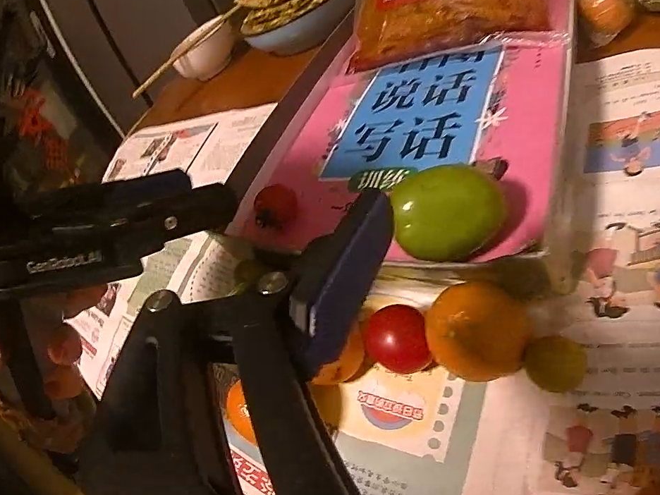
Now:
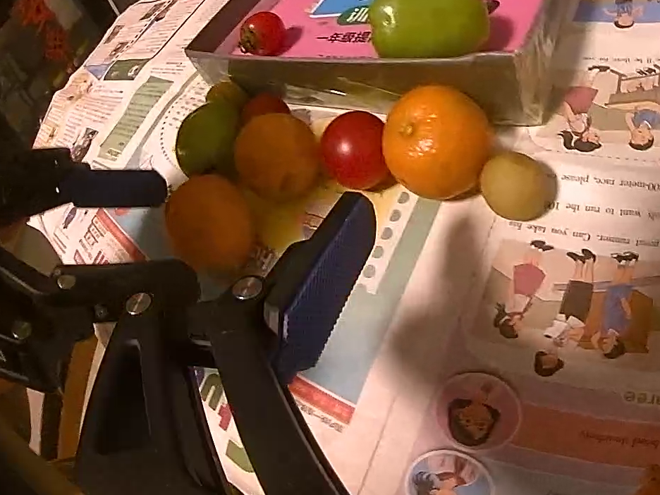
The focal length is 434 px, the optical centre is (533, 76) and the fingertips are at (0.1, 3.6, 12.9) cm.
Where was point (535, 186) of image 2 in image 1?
[574, 364]
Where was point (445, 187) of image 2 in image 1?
[490, 373]
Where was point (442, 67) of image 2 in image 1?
[471, 269]
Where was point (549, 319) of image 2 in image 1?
[603, 468]
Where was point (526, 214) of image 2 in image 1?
[569, 385]
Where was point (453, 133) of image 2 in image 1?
[493, 333]
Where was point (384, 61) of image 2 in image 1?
[414, 264]
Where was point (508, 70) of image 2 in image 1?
[536, 266]
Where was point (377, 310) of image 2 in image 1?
[448, 478]
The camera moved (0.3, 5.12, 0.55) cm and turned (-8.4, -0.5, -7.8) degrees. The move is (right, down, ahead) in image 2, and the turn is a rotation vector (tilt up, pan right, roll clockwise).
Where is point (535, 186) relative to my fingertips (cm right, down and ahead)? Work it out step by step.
Same point in image 1: (574, 364)
Lens distortion: too large to triangulate
Estimated depth: about 14.4 cm
Right of the camera = (x - centre x) * depth / focal length = (535 - 533) * 14.4 / 434 = 0.1 cm
Down from the camera = (y - centre y) * depth / focal length = (186 - 76) * 14.4 / 434 = 3.6 cm
Offset = (right, down, depth) - fingertips = (0.1, 3.6, 14.4) - (0.1, 3.6, 12.9) = (0.0, 0.0, 1.5) cm
Between the fingers? maybe
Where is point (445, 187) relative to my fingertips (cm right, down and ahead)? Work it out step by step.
Same point in image 1: (490, 373)
Lens distortion: too large to triangulate
Estimated depth: about 14.5 cm
Right of the camera = (x - centre x) * depth / focal length = (445 - 533) * 14.5 / 434 = -2.9 cm
Down from the camera = (y - centre y) * depth / focal length = (187 - 76) * 14.5 / 434 = 3.7 cm
Offset = (right, down, depth) - fingertips = (-2.9, 3.7, 14.5) - (0.1, 3.6, 12.9) = (-3.0, 0.1, 1.6) cm
Between the fingers? maybe
